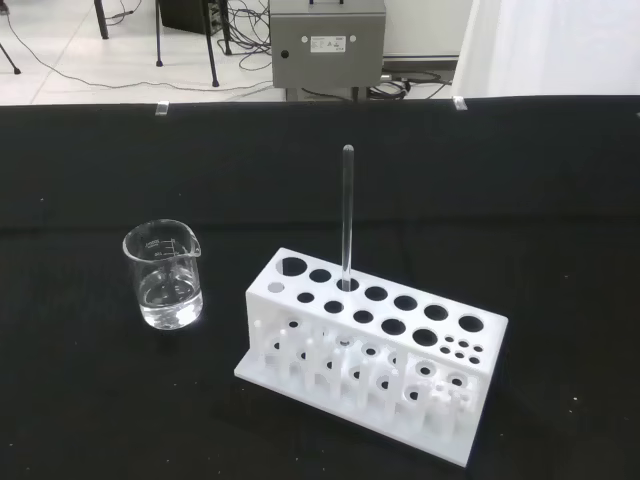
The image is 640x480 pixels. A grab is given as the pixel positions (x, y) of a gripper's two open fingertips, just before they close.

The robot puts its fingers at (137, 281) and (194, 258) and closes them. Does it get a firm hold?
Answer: No

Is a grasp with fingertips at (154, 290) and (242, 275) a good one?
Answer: No

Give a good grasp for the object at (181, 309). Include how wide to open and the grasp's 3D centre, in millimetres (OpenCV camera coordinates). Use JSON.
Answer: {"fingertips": [[117, 270], [208, 252]], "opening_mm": 90, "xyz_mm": [-162, 21, 621]}

